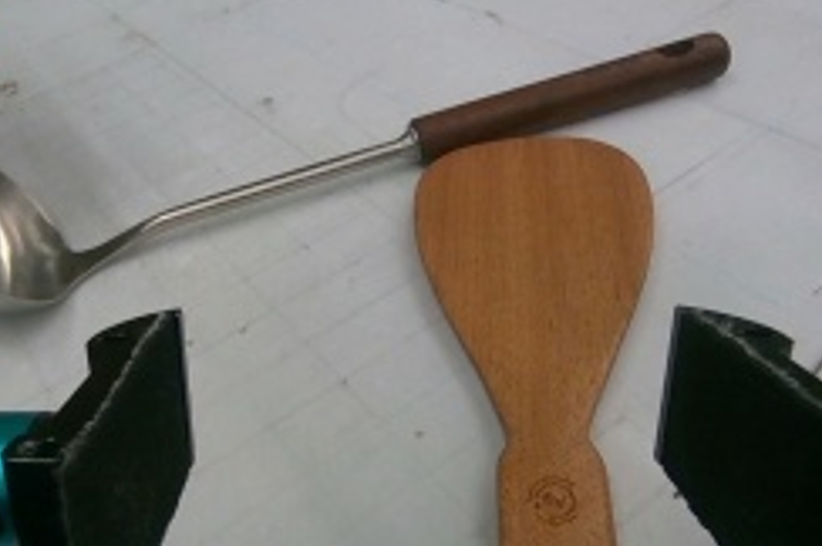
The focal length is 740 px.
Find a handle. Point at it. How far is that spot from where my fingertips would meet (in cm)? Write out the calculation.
Where the fingertips would meet: pixel (409, 371), depth ~ 11.2 cm
Handle: pixel (645, 75), depth ~ 26.9 cm
Forward = object depth - fingertip depth = 26.9 - 11.2 = 15.7 cm
Right of the fingertips ~ 10.0 cm
Down from the fingertips ~ -10.0 cm
Total distance = sqrt(forward**2 + right**2 + down**2) = sqrt(15.7**2 + 10.0**2 + (-10.0)**2) = 21.1 cm
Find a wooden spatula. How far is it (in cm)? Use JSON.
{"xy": [530, 203], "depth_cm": 23.8}
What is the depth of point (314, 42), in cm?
36.2
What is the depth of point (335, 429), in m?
0.198
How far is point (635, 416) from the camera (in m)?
0.186
